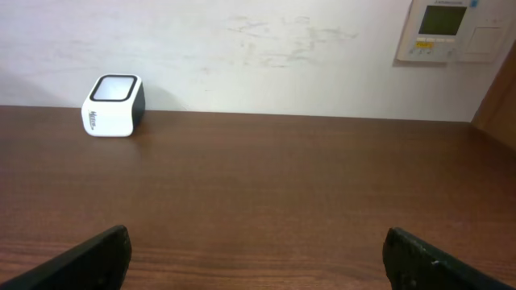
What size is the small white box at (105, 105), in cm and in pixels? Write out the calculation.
Physical span ≈ 11.2 cm
Endpoints: (83, 105), (144, 105)
Span in pixels = 144 − 83 = 61 px
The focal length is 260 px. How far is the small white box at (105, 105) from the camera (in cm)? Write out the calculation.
Depth = focal length × physical span / span in pixels = 260 × 11.2 / 61 = 47.7 cm
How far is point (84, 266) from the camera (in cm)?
7.0
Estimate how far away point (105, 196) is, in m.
0.35
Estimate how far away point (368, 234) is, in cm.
31.8
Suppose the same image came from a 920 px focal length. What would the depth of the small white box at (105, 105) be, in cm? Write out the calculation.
Depth = focal length × physical span / span in pixels = 920 × 11.2 / 61 = 168.9 cm
